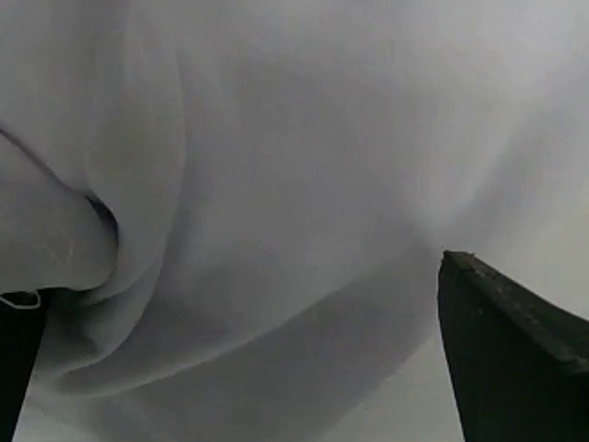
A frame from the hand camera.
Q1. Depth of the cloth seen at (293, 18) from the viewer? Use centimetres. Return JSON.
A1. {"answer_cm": 13.6}

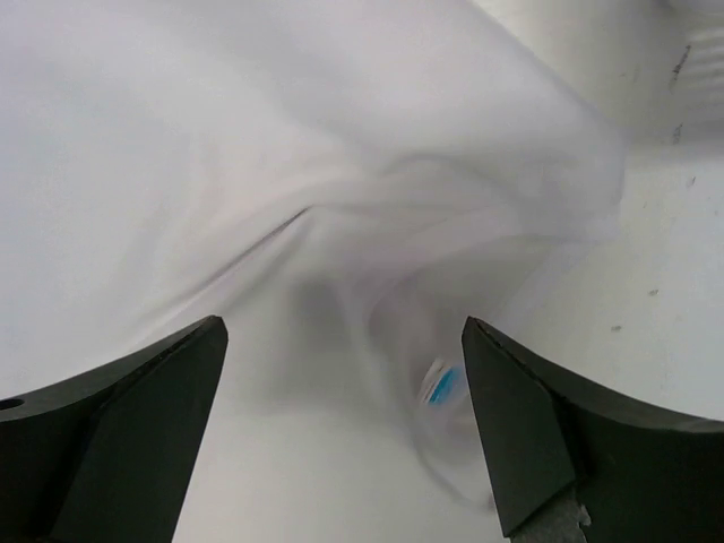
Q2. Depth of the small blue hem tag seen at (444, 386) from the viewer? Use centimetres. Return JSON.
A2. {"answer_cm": 20.6}

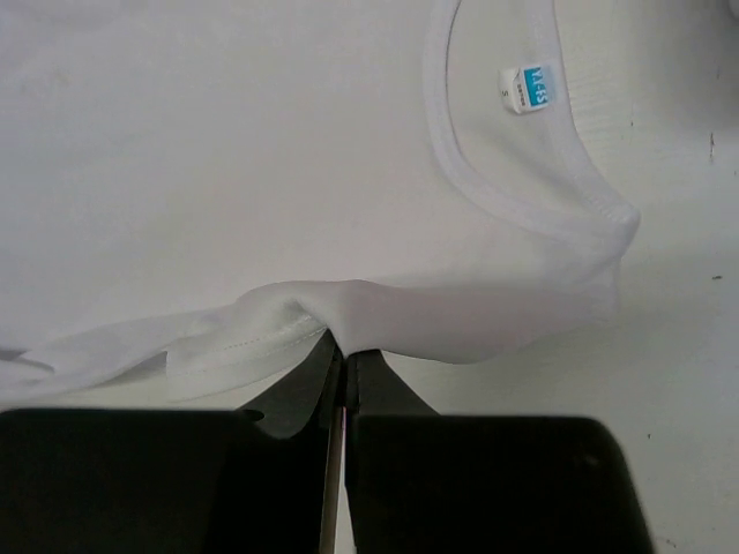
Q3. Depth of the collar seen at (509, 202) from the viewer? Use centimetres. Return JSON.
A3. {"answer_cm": 26.5}

